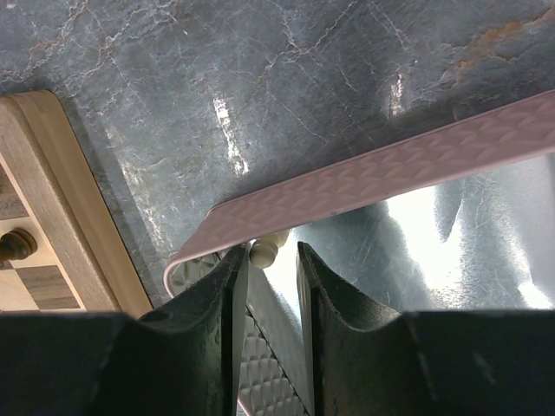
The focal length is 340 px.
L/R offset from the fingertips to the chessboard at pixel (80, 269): 10.1 cm left
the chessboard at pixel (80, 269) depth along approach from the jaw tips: 0.9 cm
